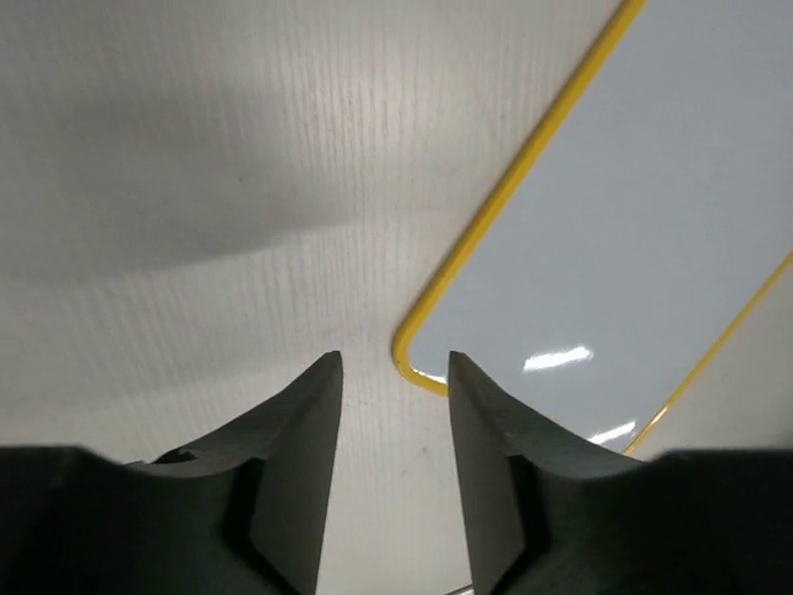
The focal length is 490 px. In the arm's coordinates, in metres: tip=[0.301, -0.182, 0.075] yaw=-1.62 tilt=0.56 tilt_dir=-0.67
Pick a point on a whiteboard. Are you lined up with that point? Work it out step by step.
Whiteboard: at (592, 290)
Spot straight below the gripper: (345, 288)
Offset right in the image ≈ 0.130 m
Offset up in the image ≈ -0.020 m
Image right, in the arm's axes = (cos(yaw), sin(yaw)) = (cos(-1.62), sin(-1.62)) = (-0.049, -0.999)
Image up, in the arm's axes = (-sin(yaw), cos(yaw)) = (0.999, -0.049)
Move = offset right × image right + offset up × image up = 0.130 × (-0.049, -0.999) + (-0.020) × (0.999, -0.049) = (-0.026, -0.129) m
New position = tip + move = (0.301, -0.182) + (-0.026, -0.129) = (0.275, -0.311) m
Distance to move = √((-0.026)² + (-0.129)²) = 0.132 m
Lined up (within 0.02 m)? 0.132 ≥ 0.02, so no
